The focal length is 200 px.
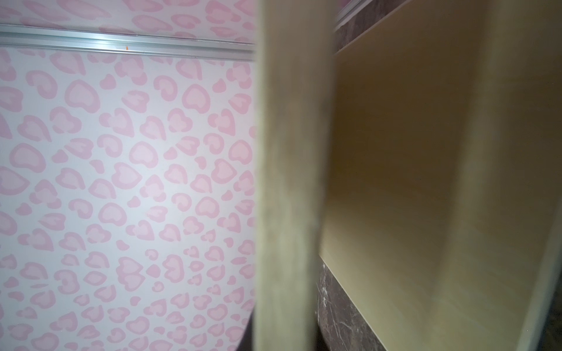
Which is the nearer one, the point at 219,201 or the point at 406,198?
the point at 406,198

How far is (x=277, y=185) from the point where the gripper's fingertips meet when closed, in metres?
0.06

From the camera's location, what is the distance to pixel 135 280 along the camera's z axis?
2.087 ft

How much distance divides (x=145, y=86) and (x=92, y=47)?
11.4 centimetres

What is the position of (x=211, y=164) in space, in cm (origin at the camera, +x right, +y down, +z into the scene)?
(-20.1, -3.2, 58.8)

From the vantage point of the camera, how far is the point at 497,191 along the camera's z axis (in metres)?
0.11

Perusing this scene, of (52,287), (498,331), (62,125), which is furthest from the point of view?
(52,287)

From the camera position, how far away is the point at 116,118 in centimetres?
50.9

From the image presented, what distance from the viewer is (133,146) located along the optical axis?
0.54 metres

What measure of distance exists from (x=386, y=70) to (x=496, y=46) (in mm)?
83

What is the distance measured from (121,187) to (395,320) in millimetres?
677

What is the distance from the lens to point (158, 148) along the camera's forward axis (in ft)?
1.80

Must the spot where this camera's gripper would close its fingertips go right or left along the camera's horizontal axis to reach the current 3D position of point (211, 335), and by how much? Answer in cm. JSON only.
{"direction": "left", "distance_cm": 2.5}

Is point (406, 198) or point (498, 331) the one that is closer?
point (498, 331)

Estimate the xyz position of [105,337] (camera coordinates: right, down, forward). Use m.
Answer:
(-0.589, 0.511, 0.664)

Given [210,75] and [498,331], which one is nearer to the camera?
[498,331]

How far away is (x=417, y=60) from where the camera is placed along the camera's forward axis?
6.05 inches

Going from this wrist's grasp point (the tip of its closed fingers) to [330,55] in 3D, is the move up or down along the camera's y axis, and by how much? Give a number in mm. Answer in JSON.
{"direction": "up", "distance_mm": 84}

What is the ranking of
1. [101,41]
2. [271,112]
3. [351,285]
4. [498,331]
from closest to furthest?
[271,112] → [498,331] → [351,285] → [101,41]

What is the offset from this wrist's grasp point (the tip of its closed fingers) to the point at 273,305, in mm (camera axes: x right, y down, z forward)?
(-2, -11, -30)

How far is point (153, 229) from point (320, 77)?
2.296 feet

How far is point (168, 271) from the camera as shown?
64.9 cm

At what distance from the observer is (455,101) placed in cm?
12.9

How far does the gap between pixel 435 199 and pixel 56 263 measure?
908mm

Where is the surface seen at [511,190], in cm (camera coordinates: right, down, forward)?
(12.4, 0.7, 10.4)

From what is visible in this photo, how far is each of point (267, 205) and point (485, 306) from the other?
0.15 m

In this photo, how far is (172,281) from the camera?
2.171 feet
